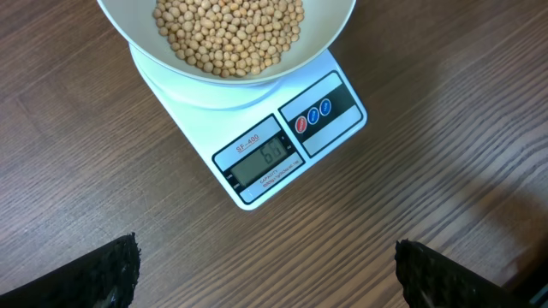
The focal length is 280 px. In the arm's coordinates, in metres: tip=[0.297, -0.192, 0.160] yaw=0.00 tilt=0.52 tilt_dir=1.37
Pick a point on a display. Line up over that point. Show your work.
Display: at (271, 153)
Going straight down, the gripper lands at: (253, 200)
Error right in the image ≈ 0.015 m
Error up in the image ≈ 0.042 m
Image right, in the arm's axes = (cos(yaw), sin(yaw)) = (cos(0.00), sin(0.00)) = (1.000, 0.000)
Image up, in the arm's axes = (-sin(yaw), cos(yaw)) = (0.000, 1.000)
Move = error right · image right + error up · image up = 0.015 · (1.000, 0.000) + 0.042 · (0.000, 1.000) = (0.015, 0.042) m
Goal = tip + move = (0.297, -0.192) + (0.015, 0.042) = (0.312, -0.150) m
Distance to move = √(0.015² + 0.042²) = 0.045 m
Lined up before the move (within 0.02 m)? 0.045 ≥ 0.02, so no
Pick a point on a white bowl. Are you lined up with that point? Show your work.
White bowl: at (128, 13)
Going straight down, the gripper lands at: (253, 200)
Error right in the image ≈ -0.086 m
Error up in the image ≈ 0.129 m
Image right, in the arm's axes = (cos(yaw), sin(yaw)) = (cos(0.00), sin(0.00)) = (1.000, 0.000)
Image up, in the arm's axes = (-sin(yaw), cos(yaw)) = (0.000, 1.000)
Move = error right · image right + error up · image up = -0.086 · (1.000, 0.000) + 0.129 · (0.000, 1.000) = (-0.086, 0.129) m
Goal = tip + move = (0.297, -0.192) + (-0.086, 0.129) = (0.211, -0.063) m
Distance to move = √((-0.086)² + 0.129²) = 0.155 m
Lined up (within 0.02 m)? 0.155 ≥ 0.02, so no
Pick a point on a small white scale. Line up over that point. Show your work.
Small white scale: at (289, 118)
Going straight down, the gripper lands at: (253, 200)
Error right in the image ≈ 0.032 m
Error up in the image ≈ 0.074 m
Image right, in the arm's axes = (cos(yaw), sin(yaw)) = (cos(0.00), sin(0.00)) = (1.000, 0.000)
Image up, in the arm's axes = (-sin(yaw), cos(yaw)) = (0.000, 1.000)
Move = error right · image right + error up · image up = 0.032 · (1.000, 0.000) + 0.074 · (0.000, 1.000) = (0.032, 0.074) m
Goal = tip + move = (0.297, -0.192) + (0.032, 0.074) = (0.329, -0.118) m
Distance to move = √(0.032² + 0.074²) = 0.081 m
Lined up before the move (within 0.02 m)? 0.081 ≥ 0.02, so no
